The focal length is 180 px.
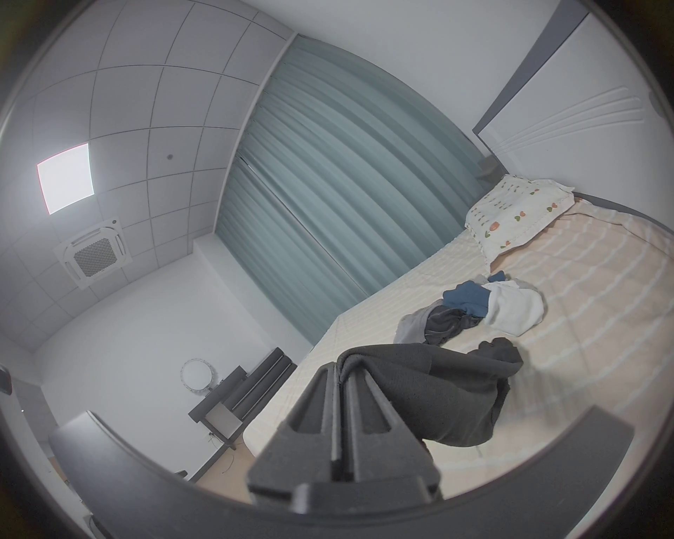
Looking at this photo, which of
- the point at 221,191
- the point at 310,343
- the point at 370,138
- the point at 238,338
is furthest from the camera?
the point at 310,343

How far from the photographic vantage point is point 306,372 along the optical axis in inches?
46.21

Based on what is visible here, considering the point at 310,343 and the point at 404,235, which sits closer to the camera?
the point at 404,235

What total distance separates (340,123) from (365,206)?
809mm

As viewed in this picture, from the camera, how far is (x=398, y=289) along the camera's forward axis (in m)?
1.229

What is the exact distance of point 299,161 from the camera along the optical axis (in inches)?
67.50

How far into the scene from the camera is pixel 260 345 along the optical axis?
2.840 metres

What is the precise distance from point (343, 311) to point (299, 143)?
2.025 m

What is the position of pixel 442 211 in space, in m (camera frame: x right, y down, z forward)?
(0.887, -0.483, 1.345)

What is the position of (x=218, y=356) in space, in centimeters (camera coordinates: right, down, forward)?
(-182.7, 134.4, 236.6)

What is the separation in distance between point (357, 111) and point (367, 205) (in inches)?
34.18

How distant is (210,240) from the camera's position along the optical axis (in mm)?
2899

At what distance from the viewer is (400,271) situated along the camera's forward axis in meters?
1.740

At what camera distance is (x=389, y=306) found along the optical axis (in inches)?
44.03

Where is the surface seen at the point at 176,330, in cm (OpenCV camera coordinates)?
(-247.8, 94.2, 216.9)

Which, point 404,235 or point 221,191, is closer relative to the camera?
point 404,235

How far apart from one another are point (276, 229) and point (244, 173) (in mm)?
916

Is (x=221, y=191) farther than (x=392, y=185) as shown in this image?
Yes

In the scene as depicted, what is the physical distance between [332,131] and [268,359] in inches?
120.10

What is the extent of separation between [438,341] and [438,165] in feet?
4.483

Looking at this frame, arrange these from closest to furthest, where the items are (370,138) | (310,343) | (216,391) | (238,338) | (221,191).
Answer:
1. (370,138)
2. (216,391)
3. (221,191)
4. (238,338)
5. (310,343)

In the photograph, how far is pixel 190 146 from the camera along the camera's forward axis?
1441mm

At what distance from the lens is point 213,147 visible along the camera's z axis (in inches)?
67.36
